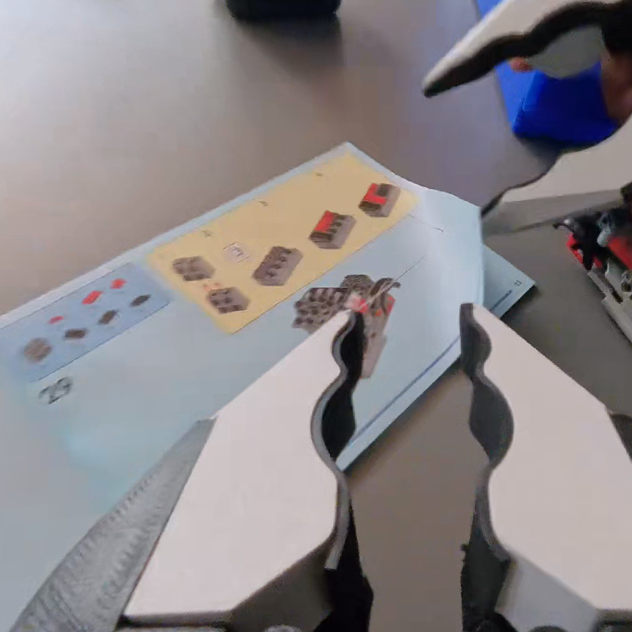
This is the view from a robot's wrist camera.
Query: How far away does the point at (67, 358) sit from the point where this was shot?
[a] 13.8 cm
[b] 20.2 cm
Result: [b]
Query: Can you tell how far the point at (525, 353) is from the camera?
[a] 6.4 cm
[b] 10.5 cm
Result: [b]
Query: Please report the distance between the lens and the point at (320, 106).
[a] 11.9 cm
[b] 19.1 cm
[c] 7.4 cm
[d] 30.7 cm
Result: [d]
